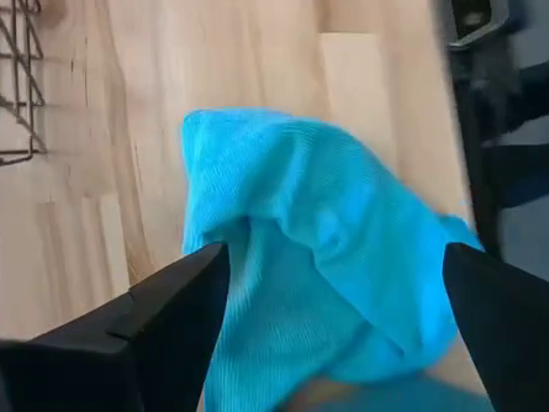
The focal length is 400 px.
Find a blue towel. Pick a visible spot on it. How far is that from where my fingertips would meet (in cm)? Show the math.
Where the fingertips would meet: at (341, 263), depth ≈ 11.0 cm
Blue towel: at (339, 315), depth ≈ 23.8 cm
Ahead = object depth - fingertip depth = 23.8 - 11.0 = 12.8 cm
Right of the fingertips ≈ 1.1 cm
Down from the fingertips ≈ 5.3 cm
Total distance = sqrt(ahead^2 + right^2 + down^2) = sqrt(12.8^2 + 1.1^2 + 5.3^2) = 13.9 cm
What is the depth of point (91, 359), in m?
0.047
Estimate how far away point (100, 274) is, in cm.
21.0
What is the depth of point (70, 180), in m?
0.209
